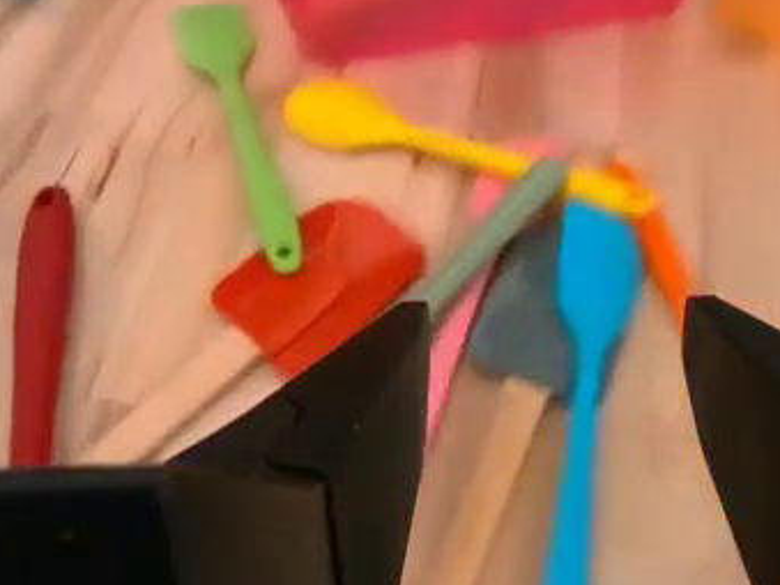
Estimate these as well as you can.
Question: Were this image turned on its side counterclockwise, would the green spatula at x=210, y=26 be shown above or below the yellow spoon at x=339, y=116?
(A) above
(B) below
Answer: B

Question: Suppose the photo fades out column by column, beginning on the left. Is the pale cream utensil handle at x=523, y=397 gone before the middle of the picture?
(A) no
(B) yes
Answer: A

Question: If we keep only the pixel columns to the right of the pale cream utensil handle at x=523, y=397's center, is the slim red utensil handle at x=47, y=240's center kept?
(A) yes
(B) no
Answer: B

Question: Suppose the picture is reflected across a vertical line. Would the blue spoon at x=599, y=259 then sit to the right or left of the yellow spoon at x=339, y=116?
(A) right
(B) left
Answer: B

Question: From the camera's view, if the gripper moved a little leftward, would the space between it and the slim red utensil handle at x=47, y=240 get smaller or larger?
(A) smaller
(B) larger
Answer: A

